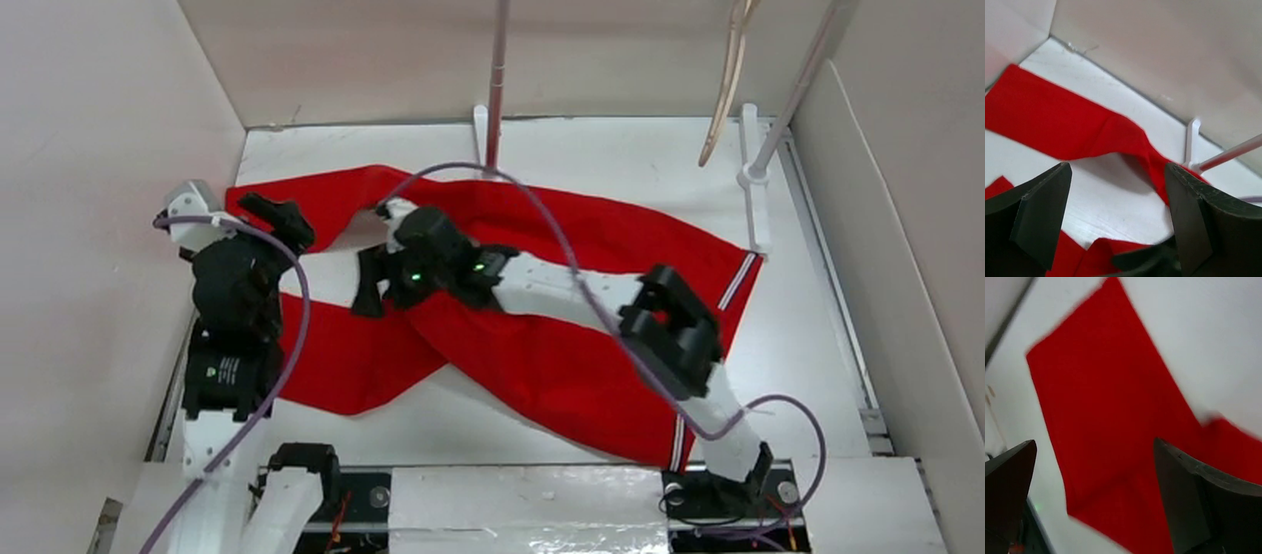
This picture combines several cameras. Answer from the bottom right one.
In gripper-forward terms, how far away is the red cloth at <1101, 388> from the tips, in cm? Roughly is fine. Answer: 12
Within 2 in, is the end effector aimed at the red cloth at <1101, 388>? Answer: no
